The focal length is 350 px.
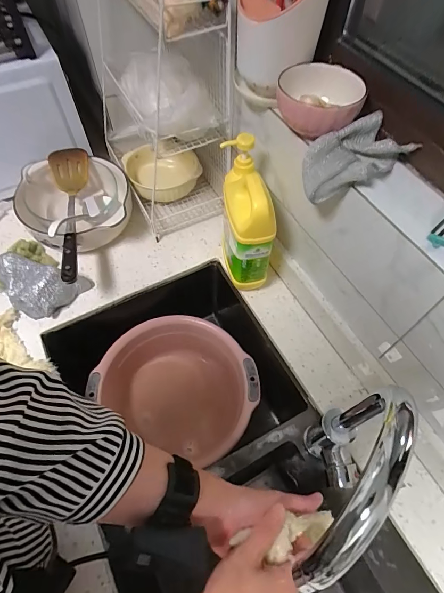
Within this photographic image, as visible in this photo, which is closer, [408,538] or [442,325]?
[442,325]

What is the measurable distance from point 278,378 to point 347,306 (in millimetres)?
309

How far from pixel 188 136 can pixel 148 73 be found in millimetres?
117

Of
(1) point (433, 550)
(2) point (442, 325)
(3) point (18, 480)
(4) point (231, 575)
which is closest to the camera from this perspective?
(3) point (18, 480)

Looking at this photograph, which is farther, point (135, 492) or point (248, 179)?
point (248, 179)

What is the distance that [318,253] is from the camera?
1.865ft

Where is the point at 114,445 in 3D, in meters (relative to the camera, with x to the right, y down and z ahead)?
(-0.098, 0.135, 0.316)

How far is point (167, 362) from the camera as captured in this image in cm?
81.0

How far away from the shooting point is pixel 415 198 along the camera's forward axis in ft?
1.410

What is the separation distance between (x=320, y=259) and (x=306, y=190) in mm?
144

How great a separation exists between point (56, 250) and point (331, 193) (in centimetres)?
56.5

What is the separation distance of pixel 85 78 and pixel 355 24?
2.049 ft

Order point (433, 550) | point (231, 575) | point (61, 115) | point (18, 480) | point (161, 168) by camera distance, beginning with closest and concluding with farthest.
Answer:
point (18, 480)
point (231, 575)
point (433, 550)
point (61, 115)
point (161, 168)

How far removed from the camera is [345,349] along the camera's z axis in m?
0.583

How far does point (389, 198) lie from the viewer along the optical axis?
43.7 cm

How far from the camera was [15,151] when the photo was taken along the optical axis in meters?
0.742

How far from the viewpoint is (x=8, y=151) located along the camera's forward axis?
0.740 m

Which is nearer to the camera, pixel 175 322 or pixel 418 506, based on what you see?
pixel 418 506

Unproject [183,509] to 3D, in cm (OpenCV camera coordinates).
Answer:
(-3.7, 20.7, 33.9)

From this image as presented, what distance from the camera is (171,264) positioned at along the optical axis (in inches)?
28.42

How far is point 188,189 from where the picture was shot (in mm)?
758

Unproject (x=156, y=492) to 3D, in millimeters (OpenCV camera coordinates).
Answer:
(-63, 188, 334)

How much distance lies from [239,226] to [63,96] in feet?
1.571
